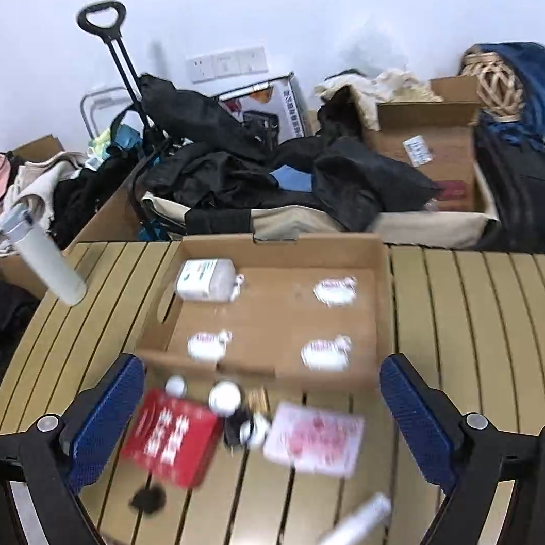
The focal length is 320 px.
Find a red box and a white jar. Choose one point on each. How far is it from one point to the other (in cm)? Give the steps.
Red box: pixel (172, 436), depth: about 33.2 cm
White jar: pixel (207, 280), depth: about 46.4 cm
Gap in the image plane: about 18.6 cm
Depth gap = 46.4 - 33.2 = 13.2 cm
Straight-line distance = sqrt(gap in the image plane^2 + depth gap^2) = sqrt(18.6^2 + 13.2^2) = 22.8 cm
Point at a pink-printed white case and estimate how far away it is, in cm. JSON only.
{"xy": [314, 438], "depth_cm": 31.8}
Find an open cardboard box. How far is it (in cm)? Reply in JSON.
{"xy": [381, 300], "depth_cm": 37.1}
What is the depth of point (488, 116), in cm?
60.2
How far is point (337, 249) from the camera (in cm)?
45.8
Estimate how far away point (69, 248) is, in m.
0.671
